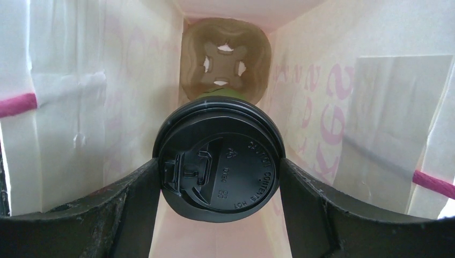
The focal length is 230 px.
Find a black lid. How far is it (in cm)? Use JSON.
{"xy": [218, 149], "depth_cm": 13.8}
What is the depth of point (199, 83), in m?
0.248
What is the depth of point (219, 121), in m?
0.132
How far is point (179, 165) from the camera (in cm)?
13.8
